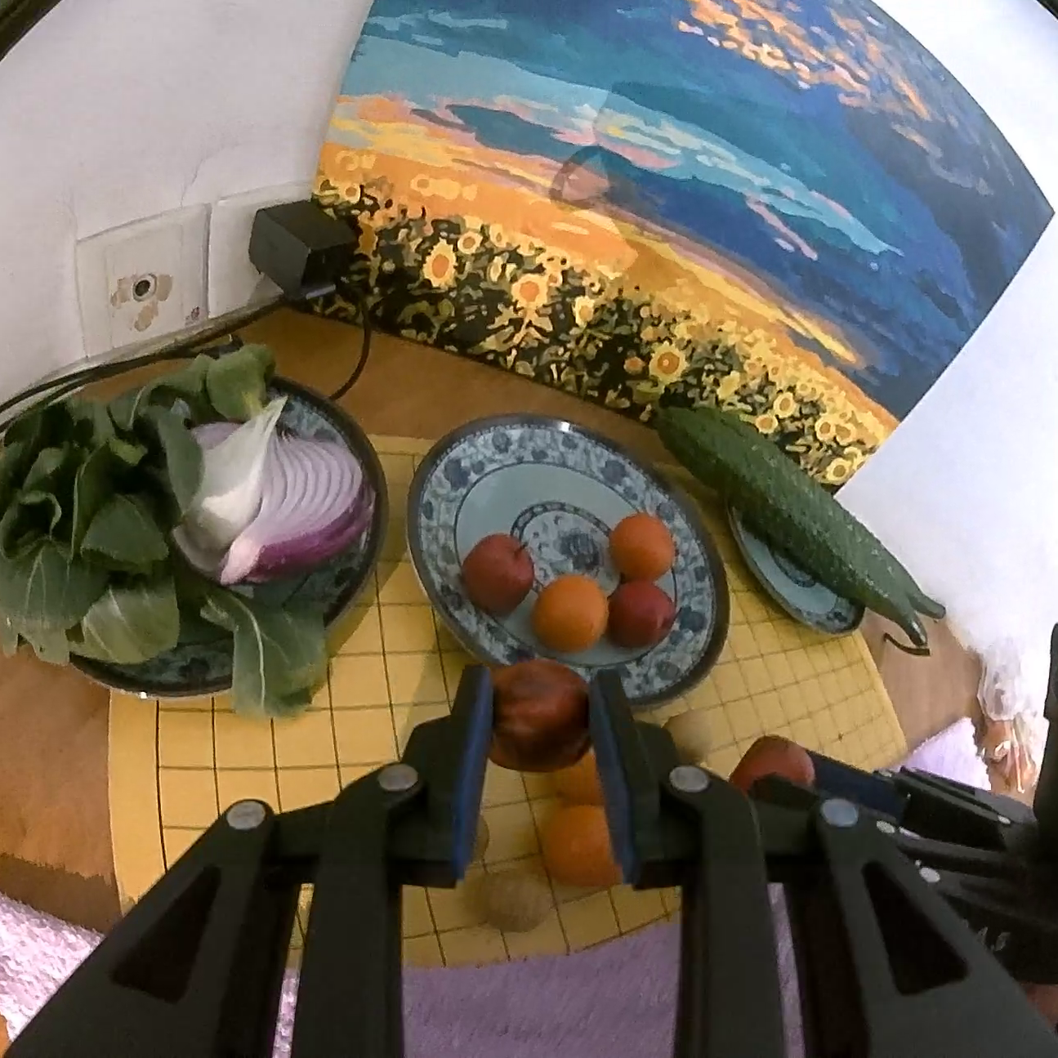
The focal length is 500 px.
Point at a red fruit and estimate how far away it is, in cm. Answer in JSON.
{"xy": [499, 565], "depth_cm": 20.3}
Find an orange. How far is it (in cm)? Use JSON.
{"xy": [572, 609], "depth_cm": 20.5}
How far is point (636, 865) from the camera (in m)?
0.07
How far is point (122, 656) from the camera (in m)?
0.12
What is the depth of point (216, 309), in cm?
26.0
